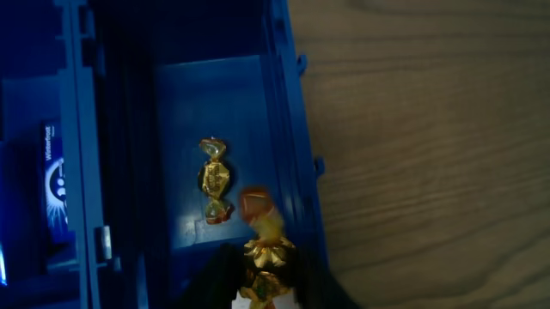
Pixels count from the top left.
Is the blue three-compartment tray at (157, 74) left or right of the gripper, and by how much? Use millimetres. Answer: About 88 mm left, I think.
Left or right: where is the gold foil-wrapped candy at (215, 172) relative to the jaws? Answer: Looks like left.
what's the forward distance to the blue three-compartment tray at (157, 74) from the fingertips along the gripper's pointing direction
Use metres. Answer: 0.137 m ahead.
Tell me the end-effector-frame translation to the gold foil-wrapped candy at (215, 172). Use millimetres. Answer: You'd move 41 mm left, 25 mm down and 88 mm forward.
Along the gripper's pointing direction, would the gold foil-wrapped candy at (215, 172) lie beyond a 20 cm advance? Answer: No
